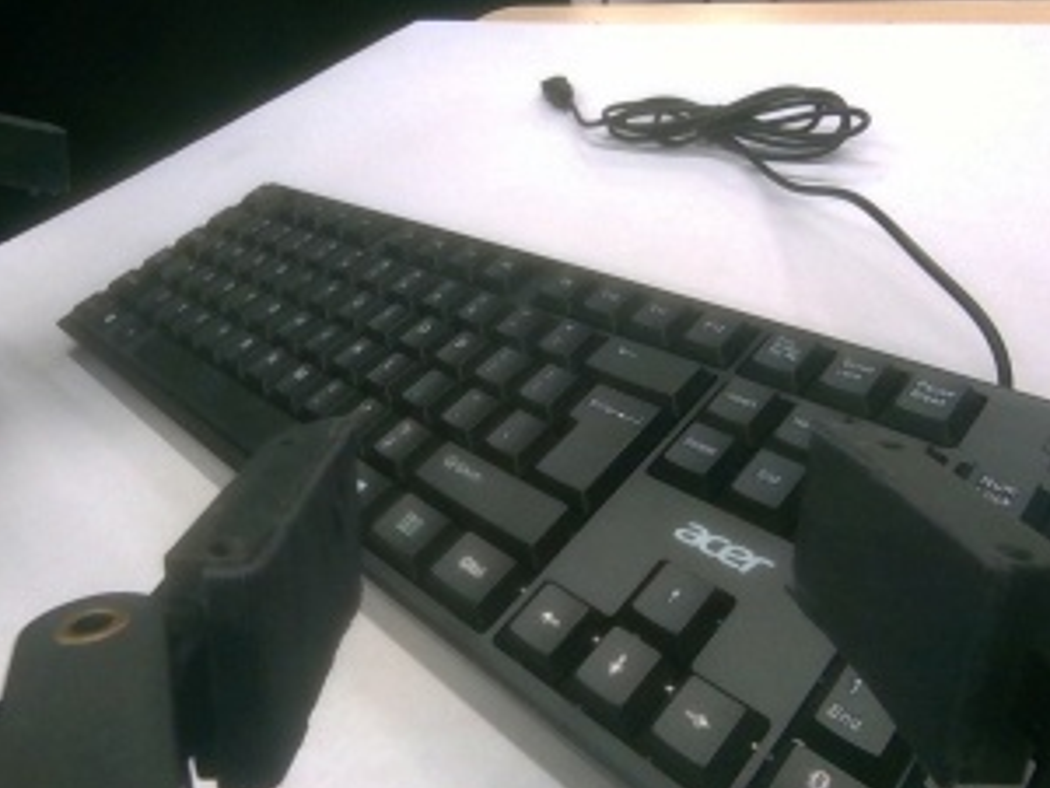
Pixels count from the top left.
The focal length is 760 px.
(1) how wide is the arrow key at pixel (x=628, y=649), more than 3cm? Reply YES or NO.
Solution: NO.
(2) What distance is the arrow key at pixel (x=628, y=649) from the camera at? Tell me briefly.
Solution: 16cm or so.
